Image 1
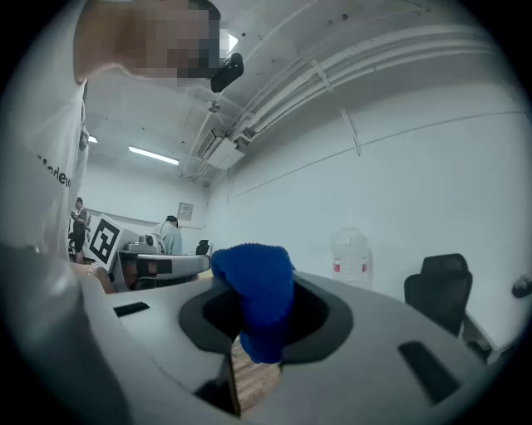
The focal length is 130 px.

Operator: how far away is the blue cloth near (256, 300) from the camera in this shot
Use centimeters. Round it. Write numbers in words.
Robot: seven centimetres
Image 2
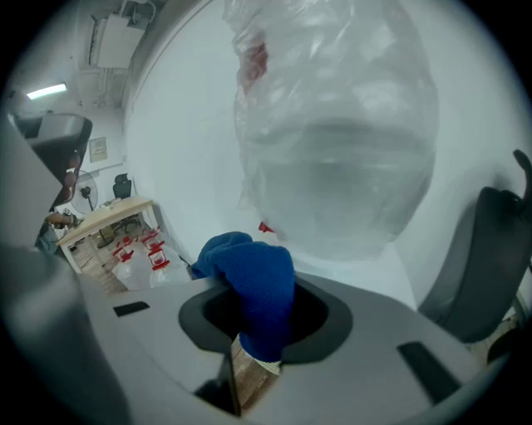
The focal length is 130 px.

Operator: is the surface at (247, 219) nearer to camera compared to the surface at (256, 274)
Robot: no
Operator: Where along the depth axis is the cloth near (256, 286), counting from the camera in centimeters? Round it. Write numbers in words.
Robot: seven centimetres
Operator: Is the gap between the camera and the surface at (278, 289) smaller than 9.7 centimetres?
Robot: yes
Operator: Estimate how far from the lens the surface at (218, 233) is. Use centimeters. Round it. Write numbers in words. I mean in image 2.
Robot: fifty-eight centimetres
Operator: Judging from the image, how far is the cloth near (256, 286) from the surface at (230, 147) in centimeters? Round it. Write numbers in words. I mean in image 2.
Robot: forty-two centimetres
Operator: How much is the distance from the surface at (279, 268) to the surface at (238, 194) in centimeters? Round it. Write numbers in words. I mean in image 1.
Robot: two hundred forty-five centimetres
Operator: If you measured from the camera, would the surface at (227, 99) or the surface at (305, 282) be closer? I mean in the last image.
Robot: the surface at (305, 282)
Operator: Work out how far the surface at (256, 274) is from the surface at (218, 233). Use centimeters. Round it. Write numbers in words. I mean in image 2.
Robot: fifty-six centimetres
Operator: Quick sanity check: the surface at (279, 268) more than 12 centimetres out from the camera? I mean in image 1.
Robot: no
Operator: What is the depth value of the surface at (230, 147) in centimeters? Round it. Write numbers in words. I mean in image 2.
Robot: thirty-nine centimetres
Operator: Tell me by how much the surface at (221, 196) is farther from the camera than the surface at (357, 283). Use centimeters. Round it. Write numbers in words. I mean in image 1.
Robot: two hundred fifty-four centimetres
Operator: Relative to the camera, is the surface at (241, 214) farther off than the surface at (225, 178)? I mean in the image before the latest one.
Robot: no
